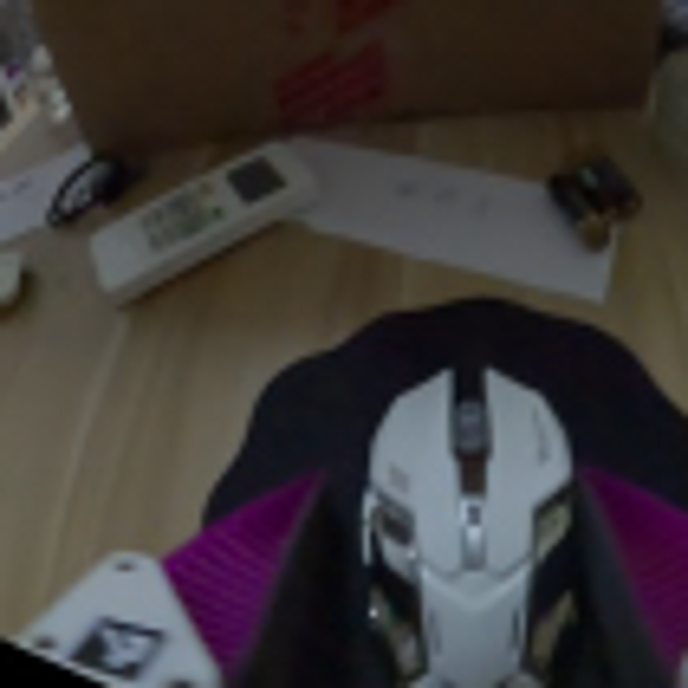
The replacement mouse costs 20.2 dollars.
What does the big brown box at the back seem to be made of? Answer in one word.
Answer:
Cardboard
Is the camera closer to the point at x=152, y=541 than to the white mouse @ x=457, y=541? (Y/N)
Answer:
N
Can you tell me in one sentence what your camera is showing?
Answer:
A white computer mouse sits on a dark mat between my gripper's fingers, with a white remote control, paper, batteries and a brown box behind it on a wooden surface.
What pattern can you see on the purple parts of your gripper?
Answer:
They are covered in fine parallel ridges or lines.
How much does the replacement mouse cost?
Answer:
20.2 dollars
